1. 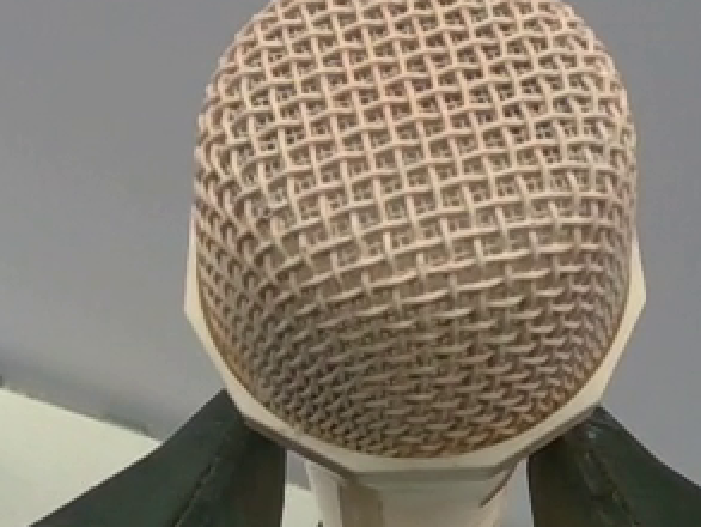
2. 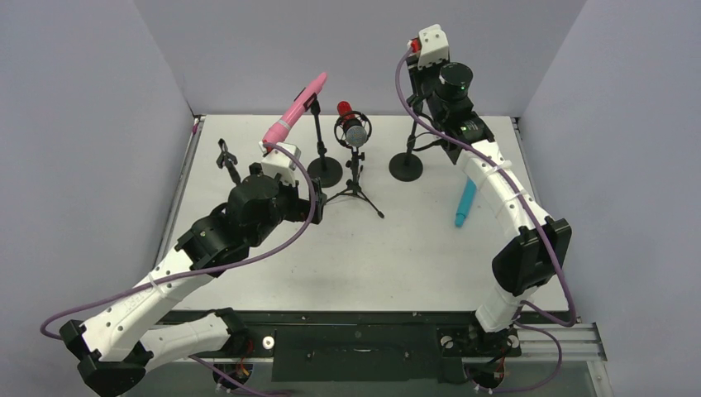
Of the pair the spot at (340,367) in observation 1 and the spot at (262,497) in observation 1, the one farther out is the spot at (262,497) in observation 1.
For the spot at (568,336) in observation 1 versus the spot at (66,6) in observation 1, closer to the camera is the spot at (568,336) in observation 1.
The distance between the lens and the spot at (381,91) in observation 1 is 9 cm.
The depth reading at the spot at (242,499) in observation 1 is 11 cm.
